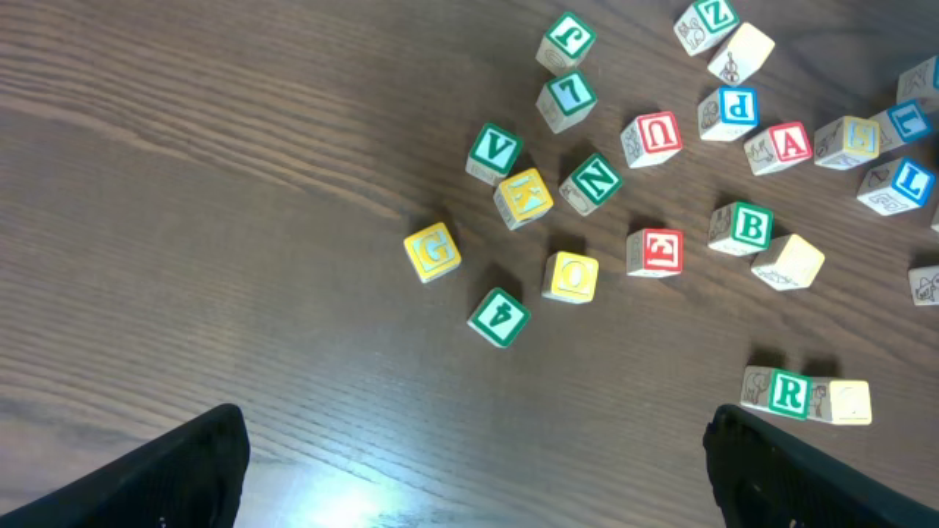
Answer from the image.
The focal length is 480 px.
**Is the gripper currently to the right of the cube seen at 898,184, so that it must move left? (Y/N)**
N

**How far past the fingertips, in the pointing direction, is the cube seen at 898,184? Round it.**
~28 centimeters

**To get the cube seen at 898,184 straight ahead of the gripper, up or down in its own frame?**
down

